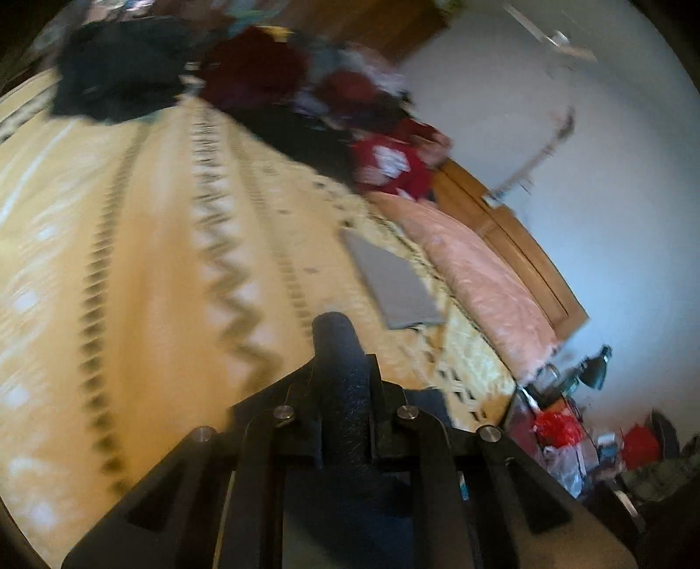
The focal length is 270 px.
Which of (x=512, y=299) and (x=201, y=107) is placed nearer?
(x=201, y=107)

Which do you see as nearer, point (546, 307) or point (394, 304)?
point (394, 304)

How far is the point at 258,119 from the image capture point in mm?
954

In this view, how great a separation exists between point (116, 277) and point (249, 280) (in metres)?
0.214

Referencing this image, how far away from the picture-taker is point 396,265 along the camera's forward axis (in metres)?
0.878

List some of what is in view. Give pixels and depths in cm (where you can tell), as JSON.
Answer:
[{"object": "grey cloth", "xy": [393, 285], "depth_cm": 78.7}, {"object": "bed", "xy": [145, 244], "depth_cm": 28.8}, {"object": "pale wall", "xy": [590, 174]}, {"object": "black lamp", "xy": [595, 369]}, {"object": "pink bolster", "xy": [481, 280], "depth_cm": 99.3}]

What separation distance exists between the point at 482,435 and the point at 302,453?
0.056m

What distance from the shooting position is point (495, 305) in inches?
36.89

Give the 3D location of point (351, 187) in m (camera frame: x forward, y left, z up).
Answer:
(1.183, -0.021, 0.480)

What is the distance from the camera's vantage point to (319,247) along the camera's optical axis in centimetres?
66.7

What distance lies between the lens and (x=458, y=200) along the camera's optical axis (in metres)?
1.369

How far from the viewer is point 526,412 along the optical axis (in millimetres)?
794

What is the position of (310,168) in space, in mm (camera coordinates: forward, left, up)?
(1020, 153, 506)

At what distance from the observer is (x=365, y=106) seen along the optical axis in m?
1.353

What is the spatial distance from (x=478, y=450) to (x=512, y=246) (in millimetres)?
1441

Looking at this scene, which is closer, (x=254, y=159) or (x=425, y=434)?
(x=425, y=434)

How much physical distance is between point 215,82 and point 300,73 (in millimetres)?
469

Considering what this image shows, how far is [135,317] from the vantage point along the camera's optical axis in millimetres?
227
